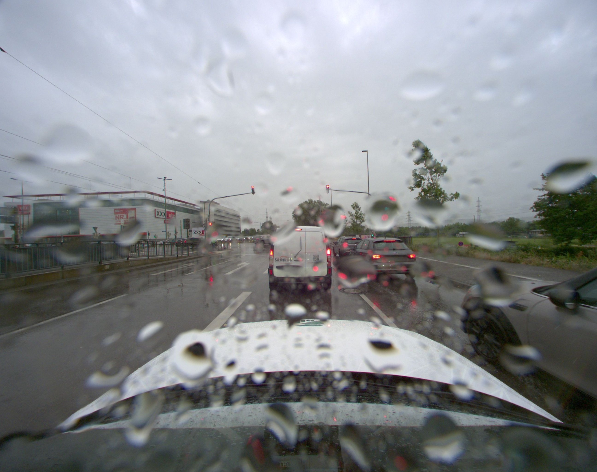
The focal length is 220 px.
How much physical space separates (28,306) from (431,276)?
1277cm

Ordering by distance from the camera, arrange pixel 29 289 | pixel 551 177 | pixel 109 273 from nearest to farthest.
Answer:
1. pixel 29 289
2. pixel 109 273
3. pixel 551 177

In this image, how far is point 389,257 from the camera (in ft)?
24.1

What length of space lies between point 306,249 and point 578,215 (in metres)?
43.5

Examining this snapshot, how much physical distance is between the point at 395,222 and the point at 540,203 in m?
23.9

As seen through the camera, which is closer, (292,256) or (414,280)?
(292,256)

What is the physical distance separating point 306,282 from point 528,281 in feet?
13.4

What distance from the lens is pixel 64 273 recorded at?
25.4 feet

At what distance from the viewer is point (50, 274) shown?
7.33 m

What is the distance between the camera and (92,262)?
8.94 metres

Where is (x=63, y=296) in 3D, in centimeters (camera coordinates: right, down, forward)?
(-818, 207, 765)

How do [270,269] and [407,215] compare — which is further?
[407,215]

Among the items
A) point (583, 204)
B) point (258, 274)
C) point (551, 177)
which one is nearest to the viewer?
point (258, 274)

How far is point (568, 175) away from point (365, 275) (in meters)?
39.1

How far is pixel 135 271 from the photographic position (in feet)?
33.9

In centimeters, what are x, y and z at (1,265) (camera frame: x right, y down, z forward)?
(-839, 84, 623)

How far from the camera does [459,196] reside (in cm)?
1511

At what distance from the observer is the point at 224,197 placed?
23164 mm

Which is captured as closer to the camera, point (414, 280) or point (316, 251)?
point (316, 251)

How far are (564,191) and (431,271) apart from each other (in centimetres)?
3738

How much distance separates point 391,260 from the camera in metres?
7.32

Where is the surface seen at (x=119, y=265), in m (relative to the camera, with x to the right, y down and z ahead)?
(-8.27, 1.39, 10.09)

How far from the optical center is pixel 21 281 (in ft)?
21.5
